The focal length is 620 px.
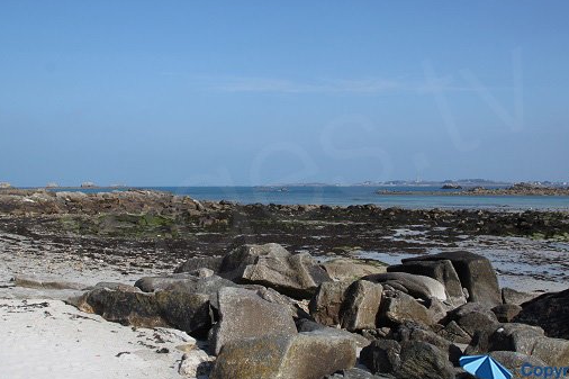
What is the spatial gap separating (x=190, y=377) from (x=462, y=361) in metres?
3.36

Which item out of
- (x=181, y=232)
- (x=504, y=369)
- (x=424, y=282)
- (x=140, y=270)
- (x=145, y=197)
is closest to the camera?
(x=504, y=369)

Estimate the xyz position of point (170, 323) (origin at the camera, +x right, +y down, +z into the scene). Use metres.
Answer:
(-1.84, 2.16, 9.88)

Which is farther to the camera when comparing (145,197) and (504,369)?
(145,197)

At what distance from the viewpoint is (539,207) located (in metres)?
63.1

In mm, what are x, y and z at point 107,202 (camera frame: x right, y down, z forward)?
(-13925, 1063, 48168)

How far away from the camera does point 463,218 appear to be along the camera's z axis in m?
42.3

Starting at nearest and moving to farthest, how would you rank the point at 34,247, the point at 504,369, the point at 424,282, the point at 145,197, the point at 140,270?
the point at 504,369
the point at 424,282
the point at 140,270
the point at 34,247
the point at 145,197

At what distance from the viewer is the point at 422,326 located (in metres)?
10.1

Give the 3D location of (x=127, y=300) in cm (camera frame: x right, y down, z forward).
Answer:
(-259, 184, 1009)

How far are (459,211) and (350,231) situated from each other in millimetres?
19244

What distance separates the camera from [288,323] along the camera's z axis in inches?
355

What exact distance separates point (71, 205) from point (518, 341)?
42356mm

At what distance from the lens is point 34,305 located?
10.4m

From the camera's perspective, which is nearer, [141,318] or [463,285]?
[141,318]

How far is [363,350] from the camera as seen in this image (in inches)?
345

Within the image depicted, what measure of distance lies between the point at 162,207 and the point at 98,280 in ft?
105

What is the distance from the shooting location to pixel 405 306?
10.7 m

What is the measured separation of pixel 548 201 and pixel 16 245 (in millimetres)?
72509

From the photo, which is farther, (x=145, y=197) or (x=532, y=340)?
(x=145, y=197)

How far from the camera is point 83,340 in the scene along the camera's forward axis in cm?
882

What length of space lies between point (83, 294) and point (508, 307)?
768cm

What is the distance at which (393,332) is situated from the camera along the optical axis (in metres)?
10.2
